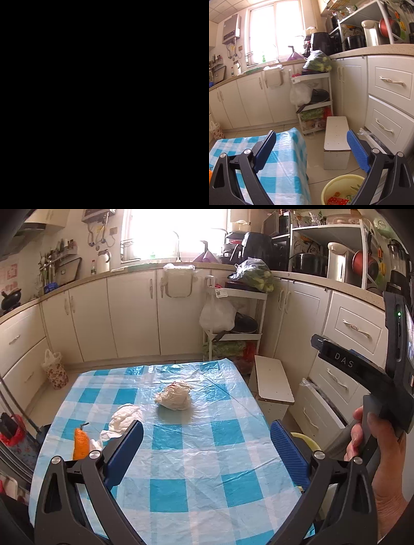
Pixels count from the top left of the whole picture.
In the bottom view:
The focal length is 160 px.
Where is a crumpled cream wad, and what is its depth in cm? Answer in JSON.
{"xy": [174, 399], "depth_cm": 31.3}
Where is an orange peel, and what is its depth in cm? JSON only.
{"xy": [81, 443], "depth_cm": 19.9}
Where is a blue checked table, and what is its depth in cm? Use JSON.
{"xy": [186, 467], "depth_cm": 22.4}
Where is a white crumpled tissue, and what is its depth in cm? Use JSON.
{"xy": [123, 420], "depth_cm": 27.7}
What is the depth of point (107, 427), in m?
0.269
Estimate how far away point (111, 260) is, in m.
1.046
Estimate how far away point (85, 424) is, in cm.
24.4
